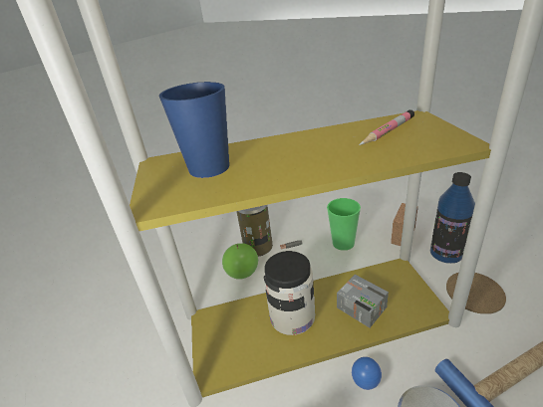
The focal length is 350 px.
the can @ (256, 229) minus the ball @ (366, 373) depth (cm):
24.1
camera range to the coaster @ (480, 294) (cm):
62.5
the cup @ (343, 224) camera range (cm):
71.8
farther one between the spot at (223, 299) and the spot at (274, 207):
spot at (274, 207)
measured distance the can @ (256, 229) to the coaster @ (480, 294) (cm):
43.8
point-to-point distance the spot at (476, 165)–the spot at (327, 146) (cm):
75.9
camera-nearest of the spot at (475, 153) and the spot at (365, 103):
spot at (475, 153)
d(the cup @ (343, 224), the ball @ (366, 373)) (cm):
29.7
